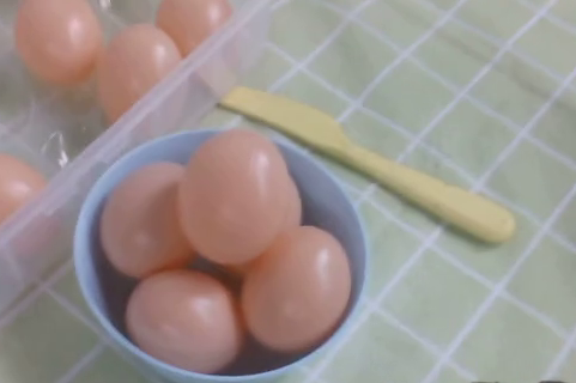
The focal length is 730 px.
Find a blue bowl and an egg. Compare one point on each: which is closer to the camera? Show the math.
Blue bowl: at (328, 210), depth ≈ 31.6 cm
Egg: at (297, 287), depth ≈ 28.0 cm
Depths: 28.0 < 31.6
Closer to the camera: egg
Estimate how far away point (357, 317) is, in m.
0.34
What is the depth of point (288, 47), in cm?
42.0
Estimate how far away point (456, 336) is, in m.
0.34
